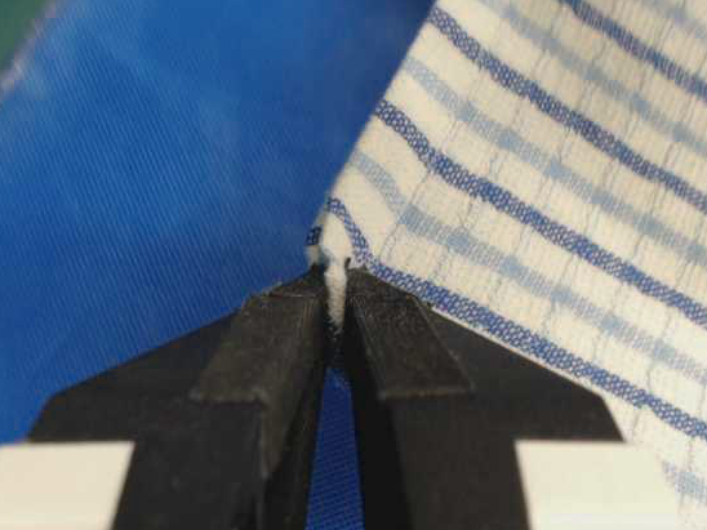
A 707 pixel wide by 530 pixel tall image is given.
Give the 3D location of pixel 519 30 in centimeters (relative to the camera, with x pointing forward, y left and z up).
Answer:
(20.3, -4.1, 5.8)

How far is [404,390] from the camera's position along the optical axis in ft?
0.317

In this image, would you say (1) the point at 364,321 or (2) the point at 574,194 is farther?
(2) the point at 574,194

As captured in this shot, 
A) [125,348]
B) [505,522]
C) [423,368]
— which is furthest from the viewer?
[125,348]

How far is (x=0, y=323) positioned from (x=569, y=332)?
0.421 feet

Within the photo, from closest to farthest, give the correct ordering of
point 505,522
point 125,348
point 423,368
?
point 505,522, point 423,368, point 125,348

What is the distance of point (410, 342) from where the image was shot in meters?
0.114

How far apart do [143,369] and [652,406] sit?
12.4 cm

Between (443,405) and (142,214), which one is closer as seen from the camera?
(443,405)

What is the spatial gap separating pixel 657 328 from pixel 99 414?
0.458 ft

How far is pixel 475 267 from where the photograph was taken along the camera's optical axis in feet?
0.607

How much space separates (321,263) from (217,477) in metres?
0.073

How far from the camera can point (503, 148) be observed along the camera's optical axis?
196mm

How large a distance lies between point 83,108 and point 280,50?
0.052 metres

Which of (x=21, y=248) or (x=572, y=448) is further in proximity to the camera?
(x=21, y=248)

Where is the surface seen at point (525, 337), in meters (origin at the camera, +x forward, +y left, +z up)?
(0.182, -0.038, -0.016)

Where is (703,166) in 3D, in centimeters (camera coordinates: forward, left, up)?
(20.0, -8.5, 2.4)

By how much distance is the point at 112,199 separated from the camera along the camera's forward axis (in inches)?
7.69

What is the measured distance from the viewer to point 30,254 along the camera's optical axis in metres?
0.190

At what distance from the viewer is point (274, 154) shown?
199 mm

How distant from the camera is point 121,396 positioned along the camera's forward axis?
3.60 inches

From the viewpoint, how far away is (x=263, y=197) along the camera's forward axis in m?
0.195

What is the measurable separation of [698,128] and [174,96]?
0.424 feet
